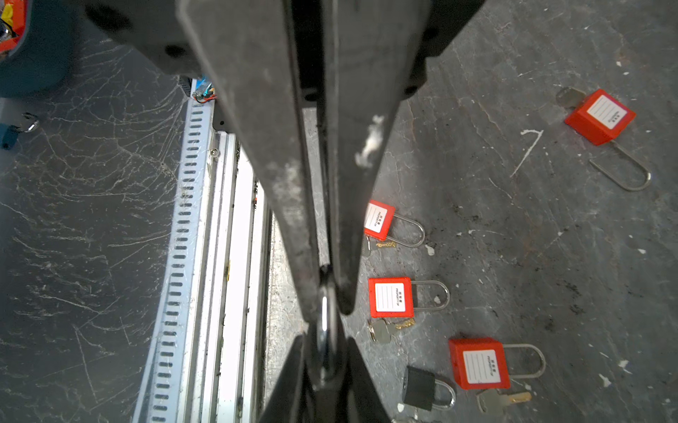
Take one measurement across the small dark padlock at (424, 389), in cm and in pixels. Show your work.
True span: about 5.7 cm
Endpoints: (403, 383), (455, 399)
Span in pixels = sqrt((455 - 403)^2 + (399 - 383)^2) = 54 px
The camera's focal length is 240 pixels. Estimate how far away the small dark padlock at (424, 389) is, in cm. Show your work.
Distance = focal length * true span / span in pixels = 240 * 5.7 / 54 = 25.3 cm
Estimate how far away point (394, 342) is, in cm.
26.5
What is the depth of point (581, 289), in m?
0.253
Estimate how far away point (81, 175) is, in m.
0.352
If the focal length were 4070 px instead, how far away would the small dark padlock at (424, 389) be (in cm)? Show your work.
Distance = focal length * true span / span in pixels = 4070 * 5.7 / 54 = 429.6 cm
